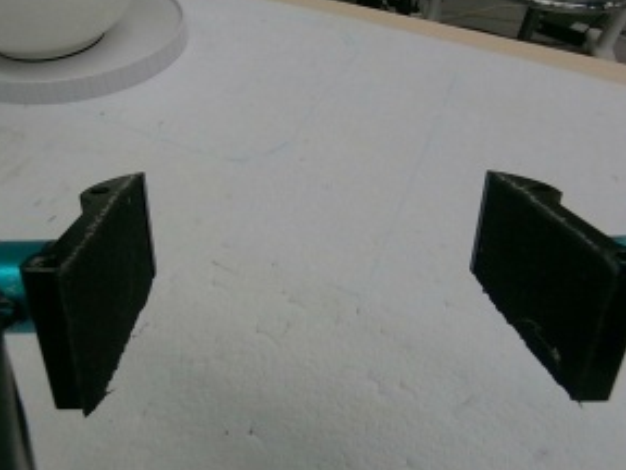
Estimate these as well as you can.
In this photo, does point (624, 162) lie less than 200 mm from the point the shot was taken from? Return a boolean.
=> False
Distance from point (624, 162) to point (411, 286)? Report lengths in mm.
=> Estimated: 159 mm.
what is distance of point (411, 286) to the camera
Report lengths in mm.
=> Its depth is about 203 mm.
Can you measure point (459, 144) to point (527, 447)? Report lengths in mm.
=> They're about 164 mm apart.
